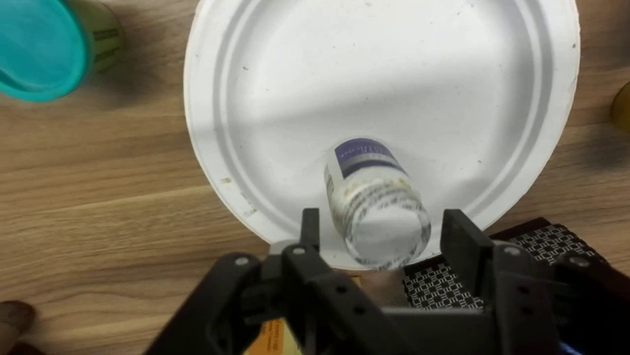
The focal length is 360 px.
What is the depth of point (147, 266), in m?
0.269
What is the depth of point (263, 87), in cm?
21.5
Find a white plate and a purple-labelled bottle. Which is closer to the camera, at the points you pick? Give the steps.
White plate: at (384, 89), depth: about 21.8 cm
Purple-labelled bottle: at (366, 185), depth: about 16.5 cm
Comparison: 16.5 < 21.8
Closer: purple-labelled bottle
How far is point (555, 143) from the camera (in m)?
0.216
